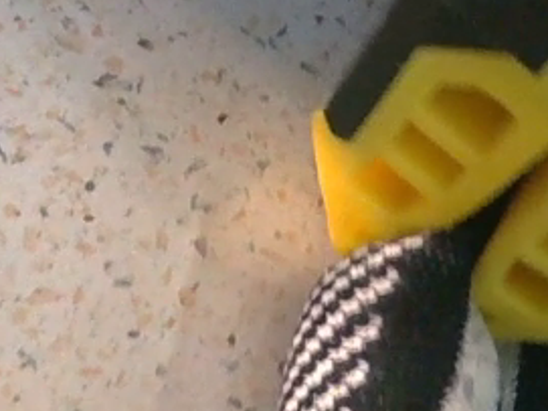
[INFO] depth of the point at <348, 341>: 11.7 cm.
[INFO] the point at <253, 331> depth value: 14.4 cm.
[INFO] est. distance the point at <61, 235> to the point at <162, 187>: 2.0 cm.
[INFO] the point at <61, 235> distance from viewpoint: 13.7 cm.
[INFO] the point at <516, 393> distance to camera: 14.2 cm.
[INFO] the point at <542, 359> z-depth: 14.4 cm.
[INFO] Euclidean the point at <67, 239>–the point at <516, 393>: 8.5 cm.
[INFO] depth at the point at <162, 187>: 14.6 cm.
